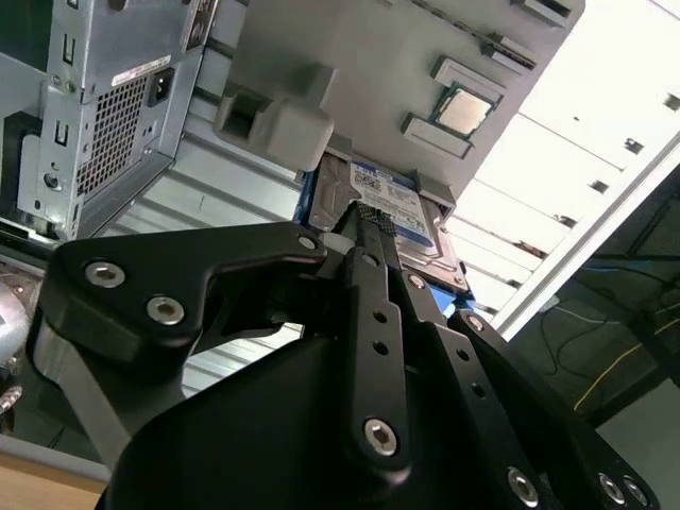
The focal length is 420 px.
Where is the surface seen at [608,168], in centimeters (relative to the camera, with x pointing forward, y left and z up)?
(36.2, -23.4, 7.3)

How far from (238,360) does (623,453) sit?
1803mm

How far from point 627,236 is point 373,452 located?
4.989ft

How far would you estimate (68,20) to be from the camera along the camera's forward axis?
0.162 meters

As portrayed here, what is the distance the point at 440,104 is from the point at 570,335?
1493 millimetres

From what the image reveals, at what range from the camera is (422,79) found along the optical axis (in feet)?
1.055

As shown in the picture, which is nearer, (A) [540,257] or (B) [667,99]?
(B) [667,99]

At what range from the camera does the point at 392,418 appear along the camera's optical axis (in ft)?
0.222

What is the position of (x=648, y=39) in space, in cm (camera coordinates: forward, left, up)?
(30.9, -23.0, 15.8)

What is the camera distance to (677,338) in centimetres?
135.2

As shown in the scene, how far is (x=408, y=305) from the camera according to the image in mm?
113

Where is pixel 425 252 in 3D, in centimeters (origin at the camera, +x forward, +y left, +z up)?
(25.6, -5.3, 0.0)

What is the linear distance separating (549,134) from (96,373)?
14.73 inches

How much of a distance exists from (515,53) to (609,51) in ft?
0.281

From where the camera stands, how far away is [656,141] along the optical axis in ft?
1.139

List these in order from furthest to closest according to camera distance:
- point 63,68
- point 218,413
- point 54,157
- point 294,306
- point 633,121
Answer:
1. point 633,121
2. point 54,157
3. point 63,68
4. point 294,306
5. point 218,413

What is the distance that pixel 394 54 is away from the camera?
0.314 meters

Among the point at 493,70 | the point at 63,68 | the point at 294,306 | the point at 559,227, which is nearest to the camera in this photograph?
the point at 294,306

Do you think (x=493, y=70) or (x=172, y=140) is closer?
(x=493, y=70)

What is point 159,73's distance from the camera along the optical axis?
11.44 inches

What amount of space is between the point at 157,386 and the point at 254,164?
12.65 inches

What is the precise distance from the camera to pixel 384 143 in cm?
34.9

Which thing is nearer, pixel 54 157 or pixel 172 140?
pixel 54 157
